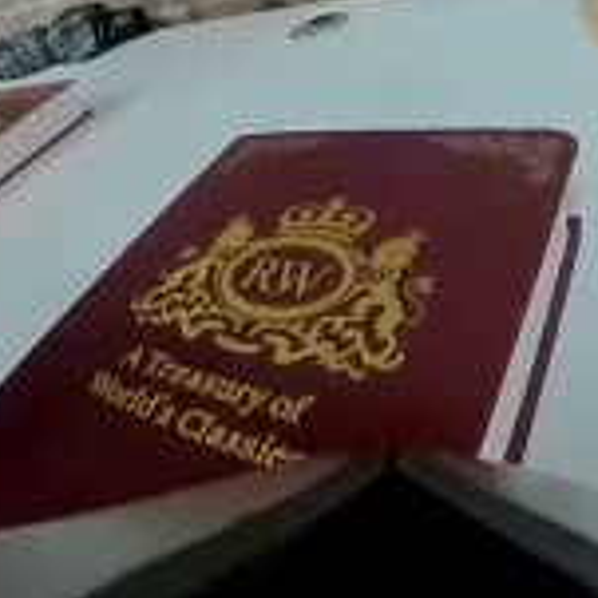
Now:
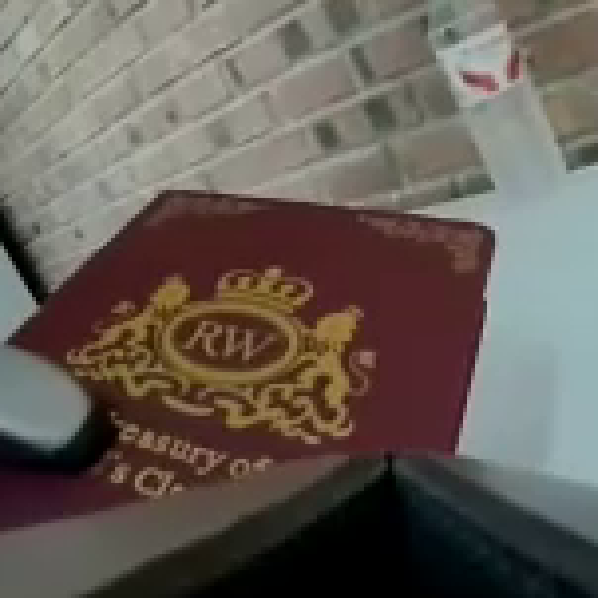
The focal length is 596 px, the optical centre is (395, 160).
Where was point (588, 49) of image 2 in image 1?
out of view
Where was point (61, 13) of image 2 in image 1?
out of view
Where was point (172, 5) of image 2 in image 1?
out of view
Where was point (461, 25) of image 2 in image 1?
out of view
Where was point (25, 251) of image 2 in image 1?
out of view
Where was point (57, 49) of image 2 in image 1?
out of view
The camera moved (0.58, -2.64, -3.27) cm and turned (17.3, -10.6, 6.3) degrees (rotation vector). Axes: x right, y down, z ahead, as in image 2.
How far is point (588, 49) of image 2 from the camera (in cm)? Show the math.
Same point in image 1: out of view, so can't triangulate
Depth ≈ 52.0 cm
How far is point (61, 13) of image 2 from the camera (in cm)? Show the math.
Same point in image 1: out of view, so can't triangulate
Depth ≈ 87.2 cm
